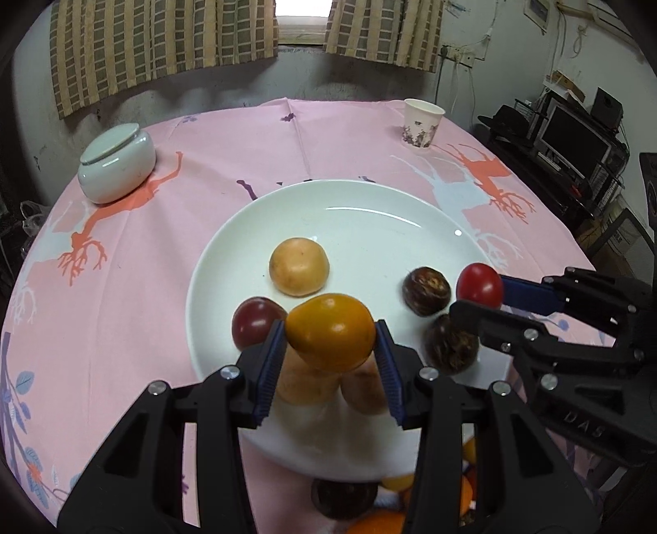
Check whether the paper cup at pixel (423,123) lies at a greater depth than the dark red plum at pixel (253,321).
Yes
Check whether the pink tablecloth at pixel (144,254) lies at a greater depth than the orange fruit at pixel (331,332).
Yes
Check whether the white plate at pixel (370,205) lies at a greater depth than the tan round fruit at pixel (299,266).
Yes
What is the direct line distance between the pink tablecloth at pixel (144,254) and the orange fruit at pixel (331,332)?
It comes to 22.2 centimeters.
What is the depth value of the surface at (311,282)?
Roughly 18.5 centimeters.
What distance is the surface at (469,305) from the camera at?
It's 11.1 centimeters away.
